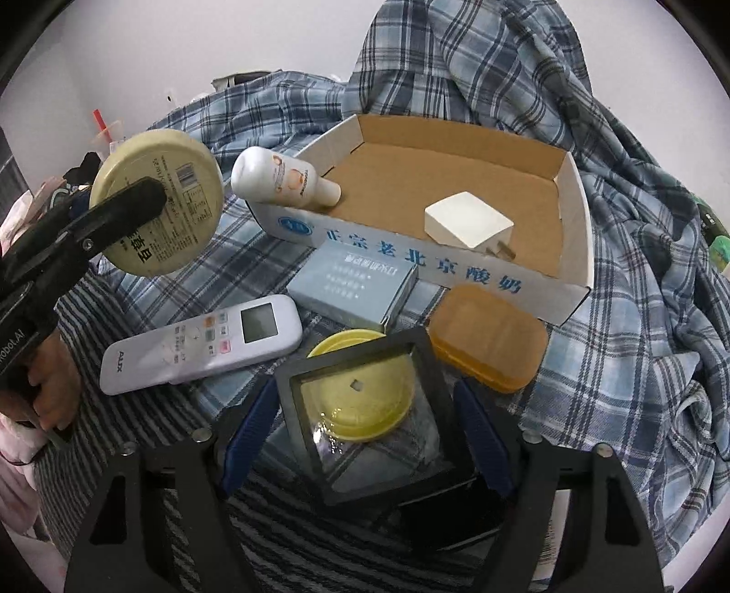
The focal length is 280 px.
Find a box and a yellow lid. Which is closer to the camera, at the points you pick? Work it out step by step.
Box: pixel (358, 289), depth: about 15.3 cm
Yellow lid: pixel (168, 157), depth: about 8.5 cm
Compare the depths: 8.5 < 15.3
Closer: yellow lid
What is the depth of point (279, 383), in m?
0.107
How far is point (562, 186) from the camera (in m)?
0.195
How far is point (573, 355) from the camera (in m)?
0.130
